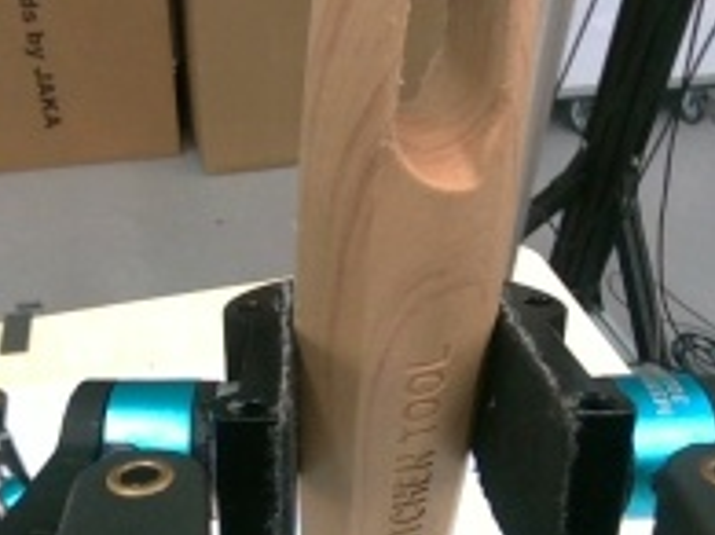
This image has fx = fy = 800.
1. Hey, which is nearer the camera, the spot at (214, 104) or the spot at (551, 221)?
That's the spot at (551, 221).
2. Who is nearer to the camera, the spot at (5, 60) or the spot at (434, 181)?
The spot at (434, 181), by the look of it.
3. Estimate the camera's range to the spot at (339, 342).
That's 0.09 m.
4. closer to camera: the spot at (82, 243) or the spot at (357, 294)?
The spot at (357, 294) is closest.
